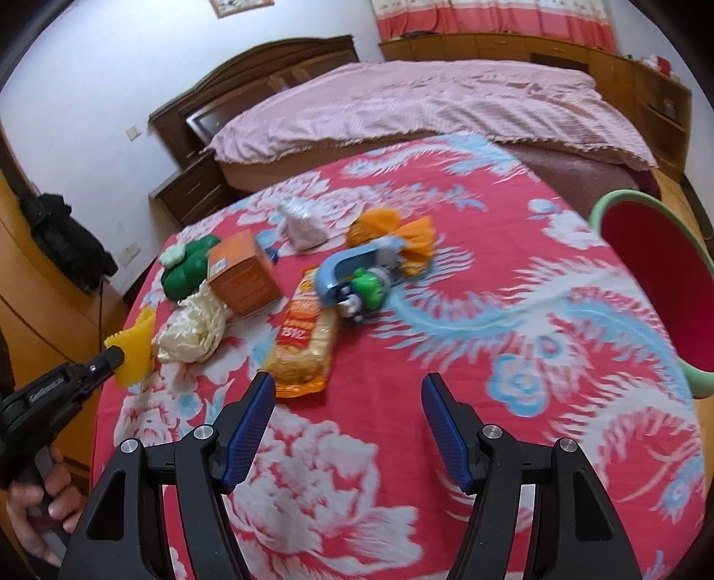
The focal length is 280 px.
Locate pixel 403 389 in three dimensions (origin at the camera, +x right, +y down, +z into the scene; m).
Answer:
(0.029, 0.046, 0.144)

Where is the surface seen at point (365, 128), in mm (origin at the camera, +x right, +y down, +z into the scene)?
(42, -527, 701)

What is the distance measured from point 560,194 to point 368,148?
1.748 ft

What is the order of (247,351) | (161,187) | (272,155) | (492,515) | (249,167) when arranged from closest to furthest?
(492,515) → (247,351) → (272,155) → (249,167) → (161,187)

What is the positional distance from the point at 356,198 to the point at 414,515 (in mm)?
279

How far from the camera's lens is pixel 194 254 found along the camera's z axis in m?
0.276

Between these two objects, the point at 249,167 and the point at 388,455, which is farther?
the point at 249,167

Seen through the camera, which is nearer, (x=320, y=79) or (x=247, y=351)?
(x=247, y=351)

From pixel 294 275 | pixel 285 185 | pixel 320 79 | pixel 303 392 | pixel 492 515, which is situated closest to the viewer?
pixel 492 515

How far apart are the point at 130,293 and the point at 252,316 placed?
1960mm

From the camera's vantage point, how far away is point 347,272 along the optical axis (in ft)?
0.561

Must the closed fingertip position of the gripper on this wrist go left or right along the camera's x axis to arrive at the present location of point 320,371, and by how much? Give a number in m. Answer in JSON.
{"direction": "left", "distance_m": 0.019}

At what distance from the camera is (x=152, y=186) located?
4.427ft

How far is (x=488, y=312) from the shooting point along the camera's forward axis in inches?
6.06

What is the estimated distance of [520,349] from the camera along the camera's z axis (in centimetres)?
13.3

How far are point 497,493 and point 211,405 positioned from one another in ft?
0.630

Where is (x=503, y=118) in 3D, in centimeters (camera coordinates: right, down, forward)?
(36.0, -44.4, 46.5)

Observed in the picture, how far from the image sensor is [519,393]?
0.120m

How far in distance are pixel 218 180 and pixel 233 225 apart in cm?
138.0

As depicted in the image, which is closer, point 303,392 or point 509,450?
point 509,450

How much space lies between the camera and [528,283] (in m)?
0.155

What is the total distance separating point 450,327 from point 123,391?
1.101 ft

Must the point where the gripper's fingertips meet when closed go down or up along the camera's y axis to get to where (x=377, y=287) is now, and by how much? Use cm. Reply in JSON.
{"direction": "up", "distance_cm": 4.8}

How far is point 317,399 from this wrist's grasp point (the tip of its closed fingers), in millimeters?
40

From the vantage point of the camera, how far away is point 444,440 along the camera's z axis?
8.3 cm

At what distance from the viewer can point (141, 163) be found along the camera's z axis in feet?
4.003

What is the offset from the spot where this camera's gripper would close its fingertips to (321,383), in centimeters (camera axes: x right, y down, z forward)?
(-1.8, 0.8, 2.3)
